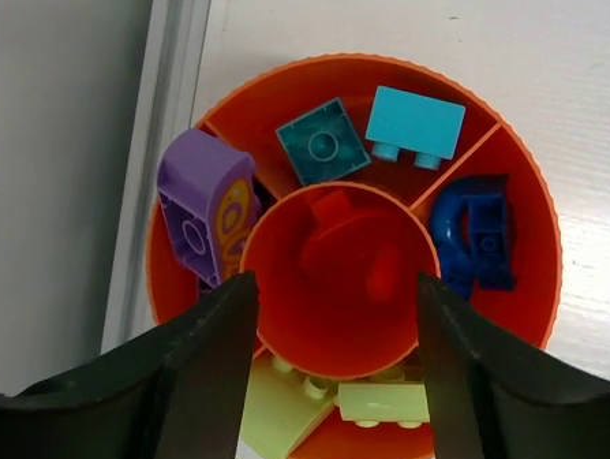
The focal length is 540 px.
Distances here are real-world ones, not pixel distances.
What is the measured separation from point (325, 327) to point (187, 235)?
2.36 inches

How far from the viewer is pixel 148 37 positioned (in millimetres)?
342

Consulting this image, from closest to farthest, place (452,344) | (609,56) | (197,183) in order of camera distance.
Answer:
(452,344) → (197,183) → (609,56)

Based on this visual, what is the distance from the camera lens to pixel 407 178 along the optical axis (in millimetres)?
220

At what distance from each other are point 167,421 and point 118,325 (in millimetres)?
293

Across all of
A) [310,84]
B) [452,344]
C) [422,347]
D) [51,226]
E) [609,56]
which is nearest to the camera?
[452,344]

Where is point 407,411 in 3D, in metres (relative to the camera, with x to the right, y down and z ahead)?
(0.034, 0.061, 0.177)

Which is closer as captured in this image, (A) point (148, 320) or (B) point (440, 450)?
(B) point (440, 450)

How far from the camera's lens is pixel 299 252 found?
0.217 meters

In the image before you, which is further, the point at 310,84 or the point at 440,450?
the point at 310,84

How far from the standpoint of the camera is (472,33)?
0.261m

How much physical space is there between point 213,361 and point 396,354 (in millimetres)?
75

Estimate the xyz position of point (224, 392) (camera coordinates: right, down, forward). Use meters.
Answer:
(-0.017, 0.034, 0.115)

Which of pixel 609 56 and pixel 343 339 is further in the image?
pixel 609 56

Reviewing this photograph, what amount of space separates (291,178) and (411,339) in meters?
0.100

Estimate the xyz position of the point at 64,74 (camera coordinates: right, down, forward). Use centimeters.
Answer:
(-13.0, -8.4, 30.1)

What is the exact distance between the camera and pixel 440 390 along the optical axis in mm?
101

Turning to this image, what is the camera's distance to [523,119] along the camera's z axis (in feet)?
0.852

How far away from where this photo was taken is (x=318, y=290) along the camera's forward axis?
22.7 cm

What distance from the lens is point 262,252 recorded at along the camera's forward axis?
0.180 meters

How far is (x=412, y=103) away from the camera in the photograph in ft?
0.594

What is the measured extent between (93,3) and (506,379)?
1.037 feet

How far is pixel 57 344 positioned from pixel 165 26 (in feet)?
0.682
